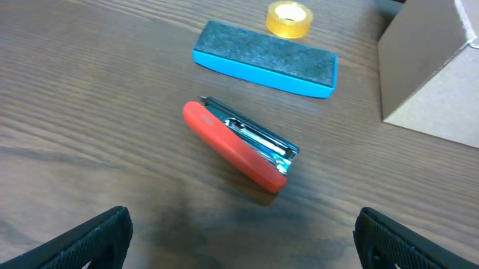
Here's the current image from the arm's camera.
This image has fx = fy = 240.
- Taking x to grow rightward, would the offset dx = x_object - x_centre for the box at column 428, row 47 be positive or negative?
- Positive
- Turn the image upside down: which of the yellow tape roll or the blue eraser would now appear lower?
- The yellow tape roll
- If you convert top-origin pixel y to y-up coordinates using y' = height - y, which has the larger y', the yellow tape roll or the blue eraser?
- The yellow tape roll
